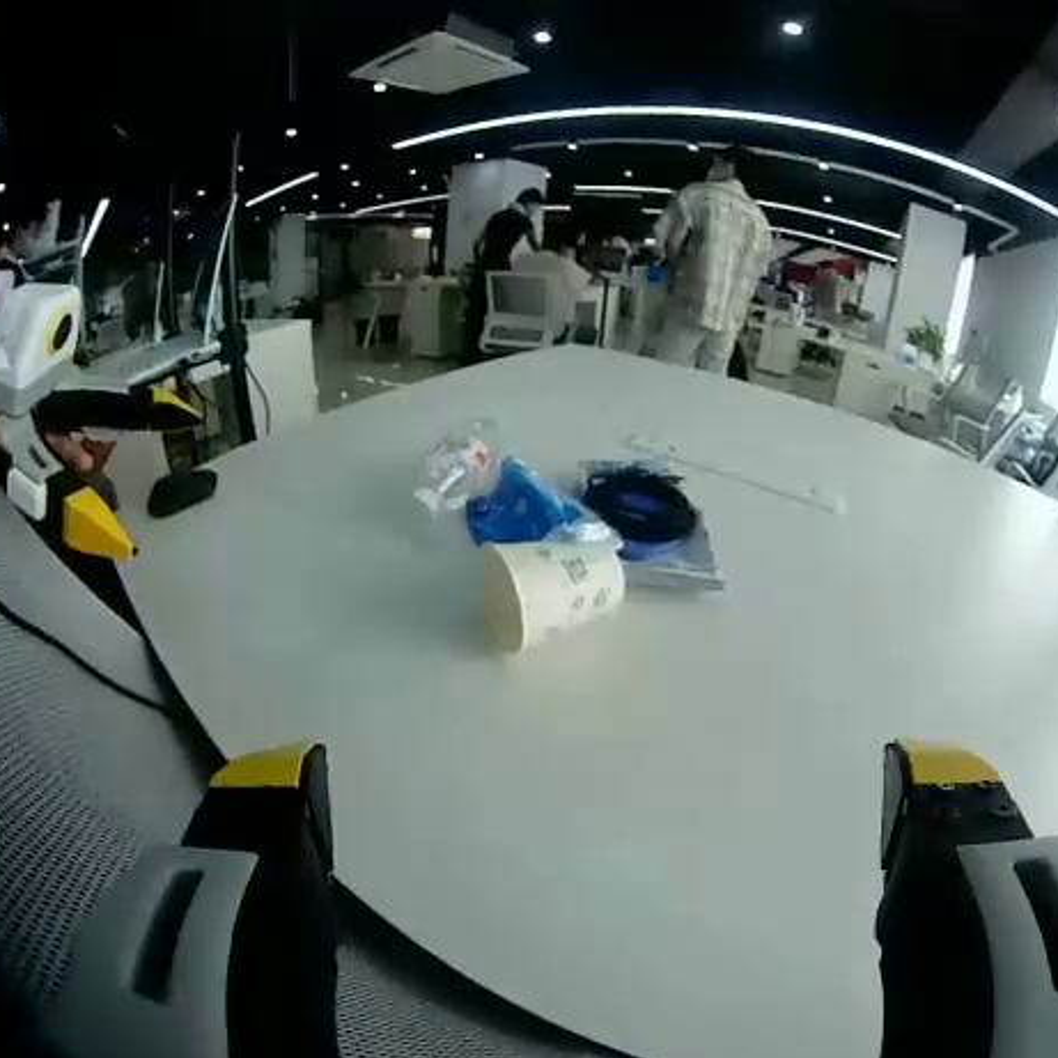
the paper cup near (x=545, y=586) how wide
(Unit: cm) Leave out the unit.
=> 5.7
What distance is the paper cup near (x=545, y=586) from the camera at? (Unit: cm) Leave out the unit.
=> 29.2
What's the biggest dimension of the paper cup near (x=545, y=586)? (Unit: cm) Leave out the unit.
=> 9.0
